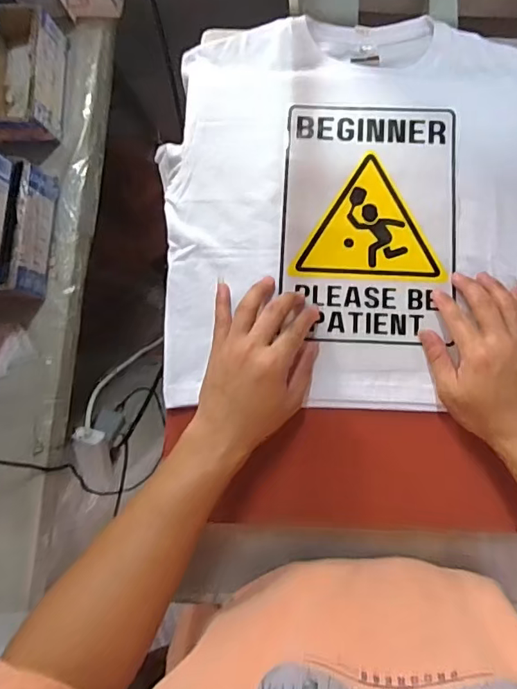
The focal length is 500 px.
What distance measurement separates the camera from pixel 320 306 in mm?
492

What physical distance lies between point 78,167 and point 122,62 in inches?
24.04

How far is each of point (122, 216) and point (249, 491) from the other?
3.264 feet

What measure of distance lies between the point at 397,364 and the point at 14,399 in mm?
472

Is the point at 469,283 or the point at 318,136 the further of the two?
the point at 318,136

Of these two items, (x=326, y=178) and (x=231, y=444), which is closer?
(x=231, y=444)

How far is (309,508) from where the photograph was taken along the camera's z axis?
0.500 meters

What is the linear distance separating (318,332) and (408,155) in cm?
21.0

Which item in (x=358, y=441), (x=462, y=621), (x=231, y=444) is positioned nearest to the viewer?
(x=462, y=621)

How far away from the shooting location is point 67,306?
0.663 metres

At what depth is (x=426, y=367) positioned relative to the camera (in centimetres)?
47.7

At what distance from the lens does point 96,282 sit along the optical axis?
132.5 centimetres

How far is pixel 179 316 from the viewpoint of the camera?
50.8 centimetres

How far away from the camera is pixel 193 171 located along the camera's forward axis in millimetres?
513

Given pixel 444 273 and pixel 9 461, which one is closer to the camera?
pixel 444 273

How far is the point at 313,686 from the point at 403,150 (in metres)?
0.450

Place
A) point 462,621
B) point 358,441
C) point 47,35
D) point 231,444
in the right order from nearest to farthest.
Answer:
point 462,621 → point 231,444 → point 358,441 → point 47,35

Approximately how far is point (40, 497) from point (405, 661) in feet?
1.624

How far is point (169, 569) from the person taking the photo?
42.1 cm

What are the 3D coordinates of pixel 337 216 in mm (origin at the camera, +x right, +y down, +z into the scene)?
(82, -132, 494)

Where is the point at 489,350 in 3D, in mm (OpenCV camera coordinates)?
(202, 5, 419)

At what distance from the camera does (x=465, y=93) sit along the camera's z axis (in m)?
0.487

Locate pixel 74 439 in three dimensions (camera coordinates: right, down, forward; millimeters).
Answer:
(-246, 124, 734)
